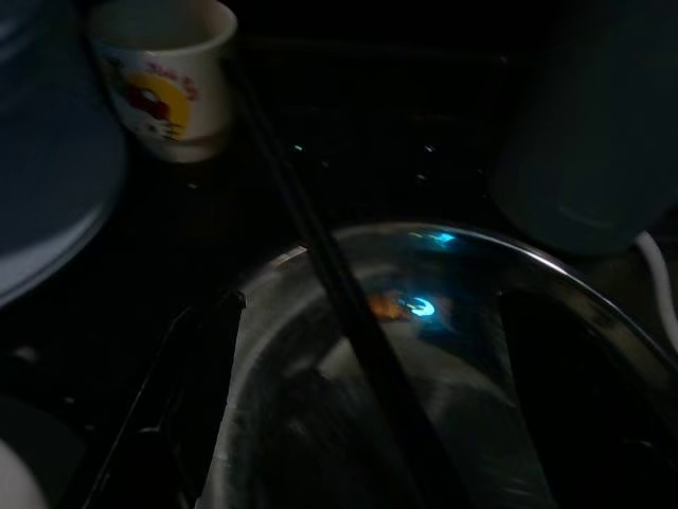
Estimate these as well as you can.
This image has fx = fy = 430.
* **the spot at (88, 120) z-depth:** 27 centimetres
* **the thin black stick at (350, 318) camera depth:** 14 centimetres
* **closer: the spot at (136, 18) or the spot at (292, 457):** the spot at (292, 457)
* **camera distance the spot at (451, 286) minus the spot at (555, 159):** -5 centimetres
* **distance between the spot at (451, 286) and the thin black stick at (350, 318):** 8 centimetres
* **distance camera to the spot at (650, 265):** 29 centimetres
